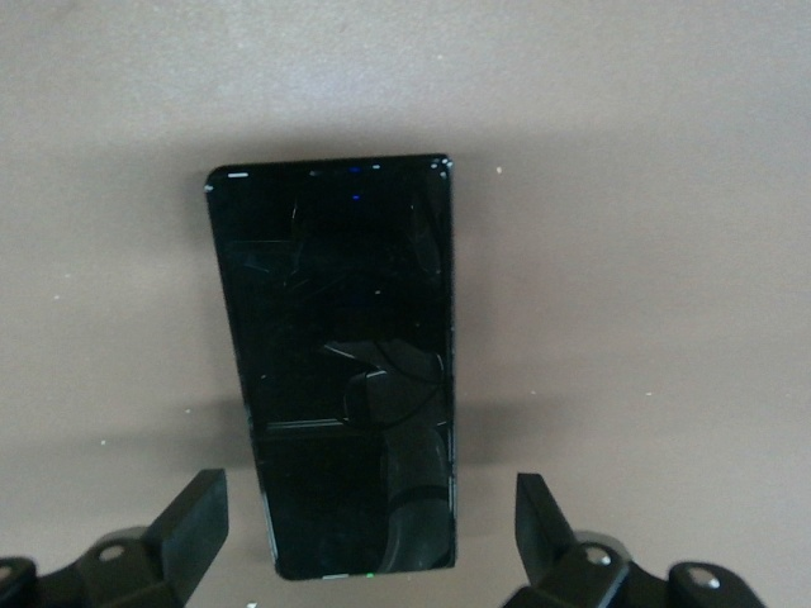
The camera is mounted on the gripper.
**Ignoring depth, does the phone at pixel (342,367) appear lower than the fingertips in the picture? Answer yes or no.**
No.

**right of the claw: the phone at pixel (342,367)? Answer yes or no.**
No

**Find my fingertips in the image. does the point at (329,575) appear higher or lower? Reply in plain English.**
The point at (329,575) is lower in the image.

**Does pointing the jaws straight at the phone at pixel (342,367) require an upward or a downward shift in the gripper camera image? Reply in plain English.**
Up, as the camera sees it.

